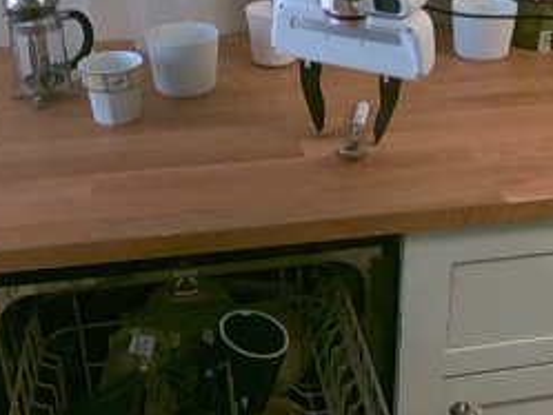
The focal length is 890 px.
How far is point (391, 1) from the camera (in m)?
0.969
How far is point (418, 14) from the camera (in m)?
0.999
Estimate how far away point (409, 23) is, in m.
0.980
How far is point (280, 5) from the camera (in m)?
1.057
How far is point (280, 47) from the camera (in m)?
1.083
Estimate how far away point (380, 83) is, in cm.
104.6
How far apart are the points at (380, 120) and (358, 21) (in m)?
0.130
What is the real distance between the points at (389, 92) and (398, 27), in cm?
8.9
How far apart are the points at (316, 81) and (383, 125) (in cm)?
9.8
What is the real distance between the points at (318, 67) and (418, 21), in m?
0.153
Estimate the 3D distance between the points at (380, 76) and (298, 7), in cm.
12.6
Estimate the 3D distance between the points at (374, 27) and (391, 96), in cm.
8.8
